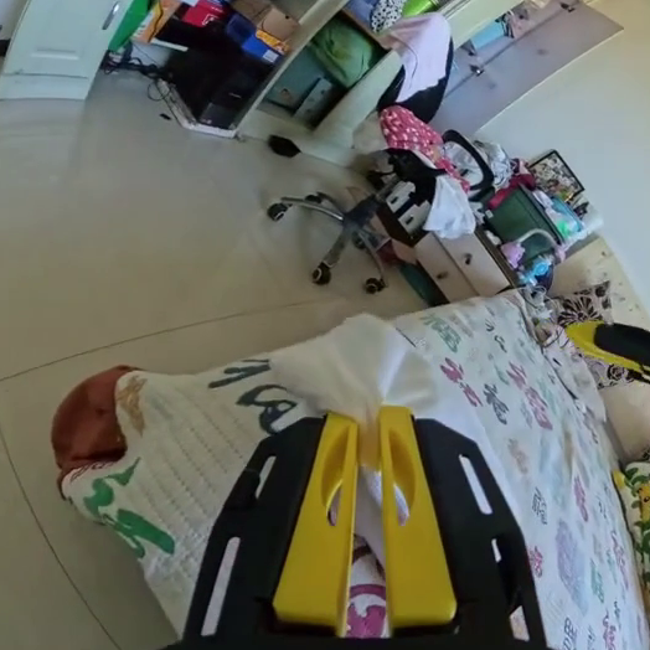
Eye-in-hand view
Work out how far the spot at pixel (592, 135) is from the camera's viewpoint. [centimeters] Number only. 179
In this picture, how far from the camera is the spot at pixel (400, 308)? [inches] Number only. 65
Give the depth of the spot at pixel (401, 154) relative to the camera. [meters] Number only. 1.09
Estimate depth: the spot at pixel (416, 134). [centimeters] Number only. 109
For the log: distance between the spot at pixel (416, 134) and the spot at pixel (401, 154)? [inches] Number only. 4
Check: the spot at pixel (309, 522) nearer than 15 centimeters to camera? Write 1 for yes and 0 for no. 1
